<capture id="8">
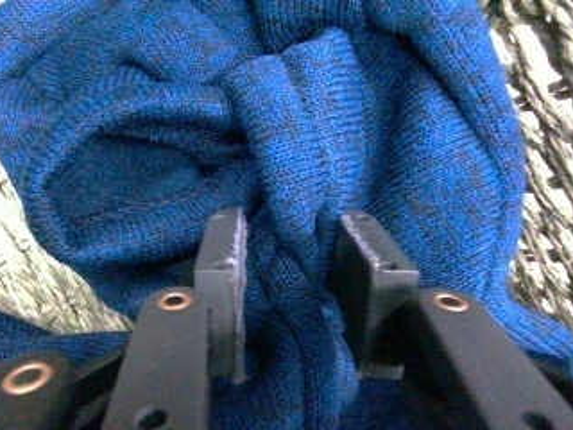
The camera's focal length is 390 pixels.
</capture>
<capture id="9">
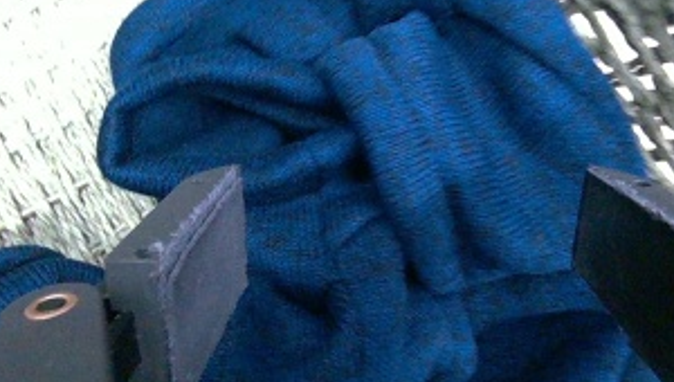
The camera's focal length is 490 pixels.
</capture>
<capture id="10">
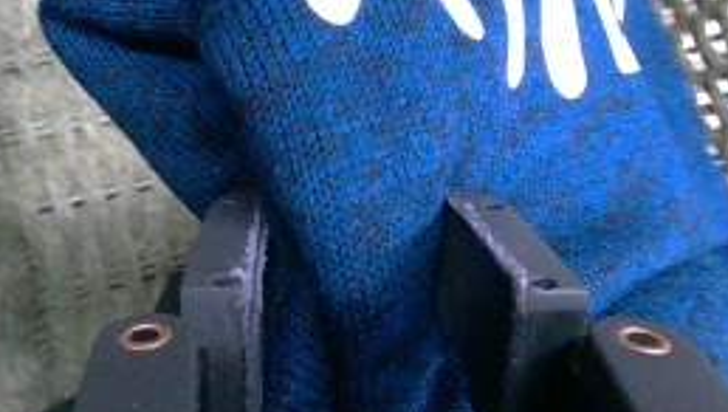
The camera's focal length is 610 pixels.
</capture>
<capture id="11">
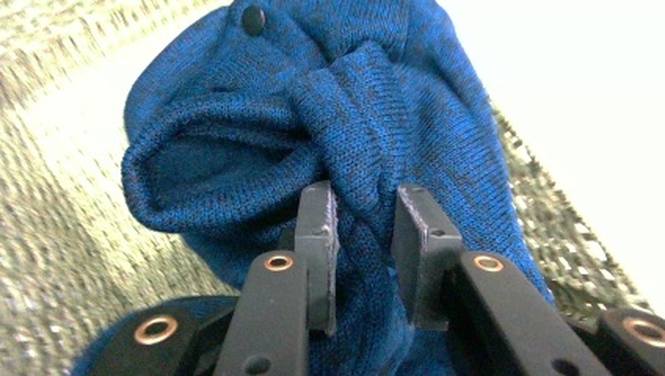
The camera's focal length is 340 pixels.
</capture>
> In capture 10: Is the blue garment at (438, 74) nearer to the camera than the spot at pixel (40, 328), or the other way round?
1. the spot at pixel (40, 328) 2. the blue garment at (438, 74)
2. the blue garment at (438, 74)
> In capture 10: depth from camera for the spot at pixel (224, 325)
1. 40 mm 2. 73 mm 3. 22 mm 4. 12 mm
2. 73 mm
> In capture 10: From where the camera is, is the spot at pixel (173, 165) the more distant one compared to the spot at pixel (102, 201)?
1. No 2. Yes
1. No
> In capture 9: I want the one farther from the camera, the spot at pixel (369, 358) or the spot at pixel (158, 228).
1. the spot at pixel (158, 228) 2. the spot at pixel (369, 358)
2. the spot at pixel (369, 358)
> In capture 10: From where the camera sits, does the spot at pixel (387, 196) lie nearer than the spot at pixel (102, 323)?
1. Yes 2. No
1. Yes
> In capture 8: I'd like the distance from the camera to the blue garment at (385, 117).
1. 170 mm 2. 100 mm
2. 100 mm
